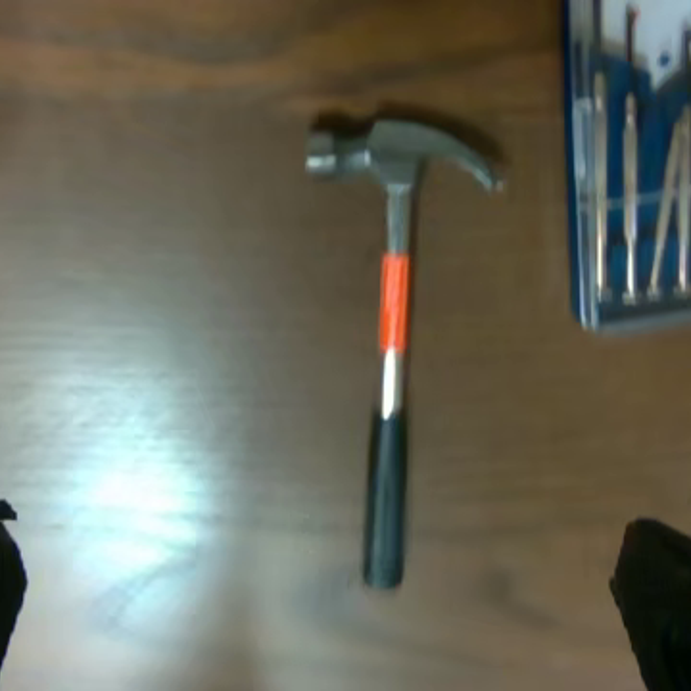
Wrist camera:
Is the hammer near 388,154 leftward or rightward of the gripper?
right
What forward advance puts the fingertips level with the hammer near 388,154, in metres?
approximately 0.136m
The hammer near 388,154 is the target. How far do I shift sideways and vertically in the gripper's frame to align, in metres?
right: 0.023m, up: 0.043m
